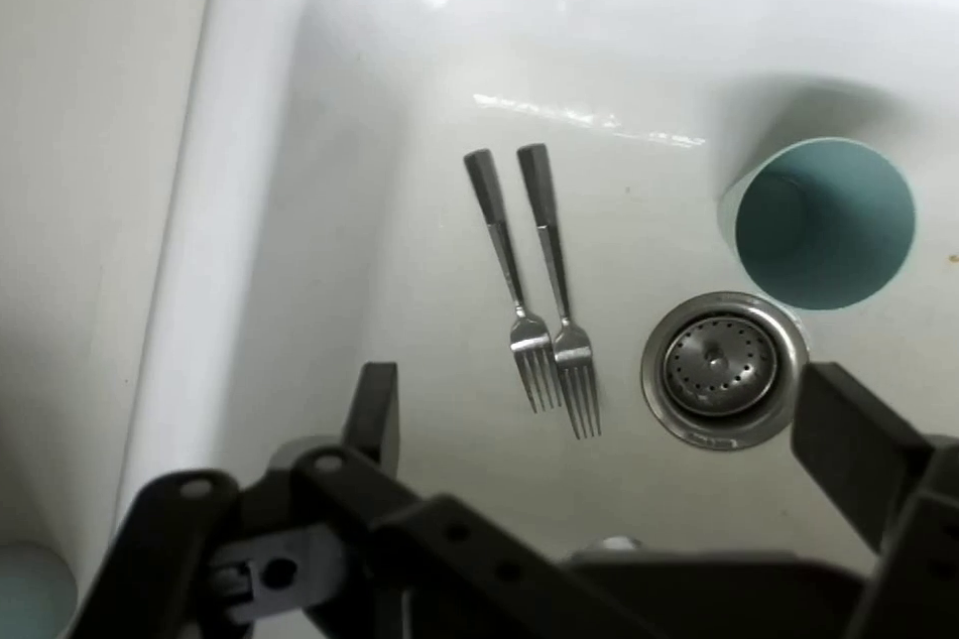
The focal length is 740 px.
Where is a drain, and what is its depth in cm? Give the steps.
Location: (721, 367)
Edge pixels: (700, 446), (742, 293)
Span in the image = √((742 − 700)² + (446 − 293)²) = 159 px
Physical span ≈ 11.3 cm
Distance = focal length × physical span / span in the image = 740 × 11.3 / 159 = 52.6 cm
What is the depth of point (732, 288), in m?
0.518
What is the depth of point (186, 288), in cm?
35.4
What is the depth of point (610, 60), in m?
0.468
